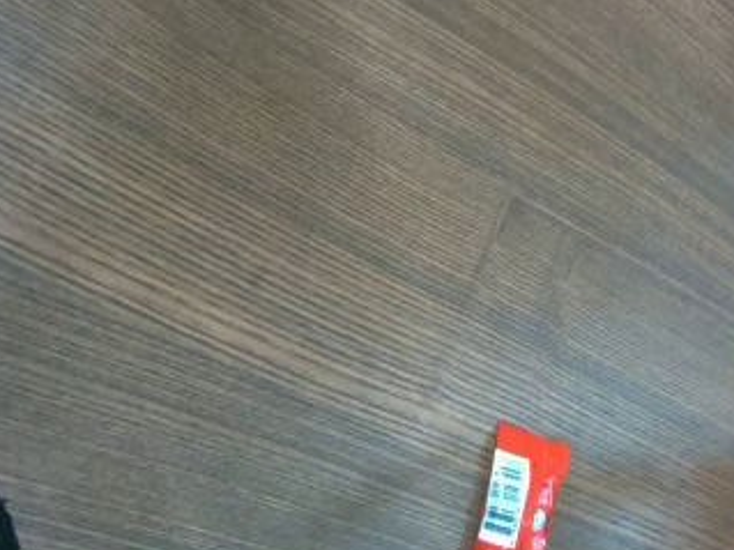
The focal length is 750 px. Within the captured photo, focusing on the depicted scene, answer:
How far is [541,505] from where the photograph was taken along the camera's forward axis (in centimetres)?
28.3

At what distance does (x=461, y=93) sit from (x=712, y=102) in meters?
0.137

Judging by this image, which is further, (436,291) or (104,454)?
(436,291)

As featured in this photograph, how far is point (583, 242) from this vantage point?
301mm

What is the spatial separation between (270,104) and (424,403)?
0.116m

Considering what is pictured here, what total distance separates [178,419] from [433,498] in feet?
0.314

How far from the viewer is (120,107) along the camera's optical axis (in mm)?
227

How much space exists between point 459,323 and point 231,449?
0.093 metres

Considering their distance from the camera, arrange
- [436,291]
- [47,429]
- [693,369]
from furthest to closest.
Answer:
[693,369] > [436,291] > [47,429]

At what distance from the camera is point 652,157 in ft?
1.052

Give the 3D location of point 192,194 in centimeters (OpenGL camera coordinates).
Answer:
(-5.5, 2.5, -23.5)

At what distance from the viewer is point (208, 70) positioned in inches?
9.40

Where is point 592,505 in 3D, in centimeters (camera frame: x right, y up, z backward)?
(9.0, -9.2, -29.8)

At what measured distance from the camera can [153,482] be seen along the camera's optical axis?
0.226m

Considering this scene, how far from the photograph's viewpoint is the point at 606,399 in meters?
0.303

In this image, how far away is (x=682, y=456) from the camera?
1.050 ft

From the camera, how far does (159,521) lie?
0.744ft

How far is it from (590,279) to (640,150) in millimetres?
64

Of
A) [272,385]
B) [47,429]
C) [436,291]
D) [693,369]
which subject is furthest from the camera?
[693,369]

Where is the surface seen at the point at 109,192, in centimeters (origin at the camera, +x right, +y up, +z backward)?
(-7.7, 2.5, -22.5)

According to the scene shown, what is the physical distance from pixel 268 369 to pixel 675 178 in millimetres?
201
